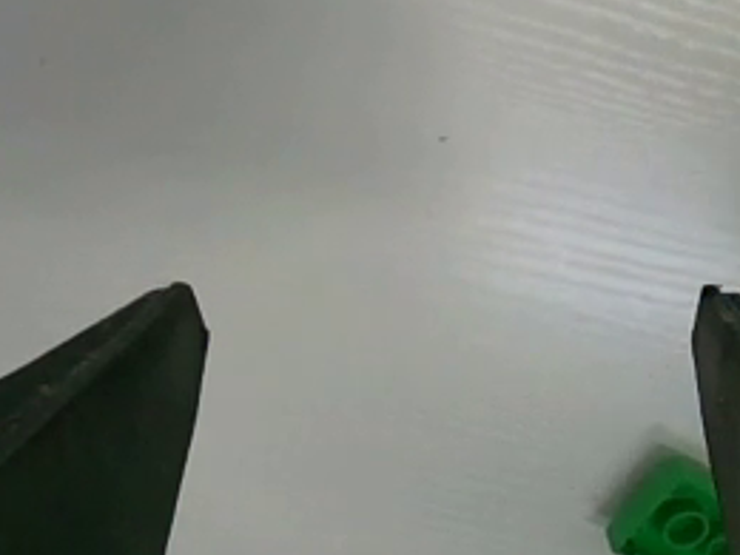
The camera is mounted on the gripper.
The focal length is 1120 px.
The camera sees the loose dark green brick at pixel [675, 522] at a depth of 0.310 m.
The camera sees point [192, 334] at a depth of 0.152 m.
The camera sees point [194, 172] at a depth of 0.266 m.
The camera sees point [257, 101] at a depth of 0.258 m.
